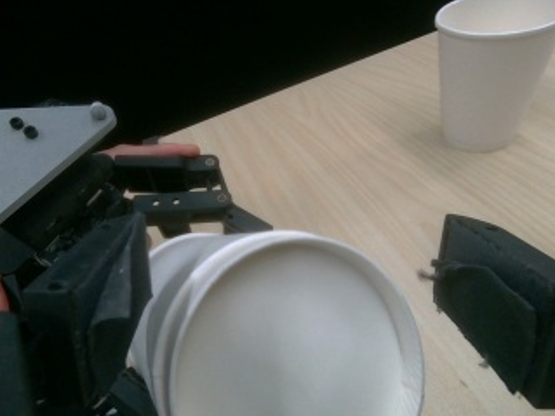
front-most of pixel (496, 89), pixel (414, 145) = Pixel (496, 89)
pixel (308, 347) depth value = 0.10 m
measured depth of pixel (30, 124) = 0.13 m
camera-to-pixel (261, 279) distance = 0.10 m
pixel (122, 155)/pixel (397, 258) closer to camera = Pixel (122, 155)
3D dist pixel (496, 89) to pixel (414, 145) = 0.09 m
